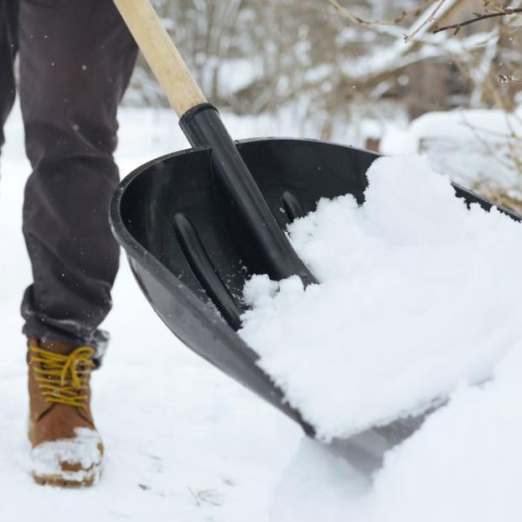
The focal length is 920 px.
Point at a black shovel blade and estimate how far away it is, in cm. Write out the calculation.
Location: (217, 250)
Edges: (173, 154), (369, 469)
Span in pixels = √((369 - 173)² + (469 - 154)²) = 371 px
True span ≈ 46.5 cm
Depth = focal length × true span / span in pixels = 920 × 46.5 / 371 = 115.3 cm
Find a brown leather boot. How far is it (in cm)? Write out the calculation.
Location: (62, 415)
Edges: (54, 341), (69, 487)
Span in pixels = √((69 - 54)² + (487 - 341)²) = 147 px
True span ≈ 22.4 cm
Depth = focal length × true span / span in pixels = 920 × 22.4 / 147 = 140.2 cm
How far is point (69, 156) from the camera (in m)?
1.423
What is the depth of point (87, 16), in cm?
138.7
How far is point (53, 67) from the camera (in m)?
1.398
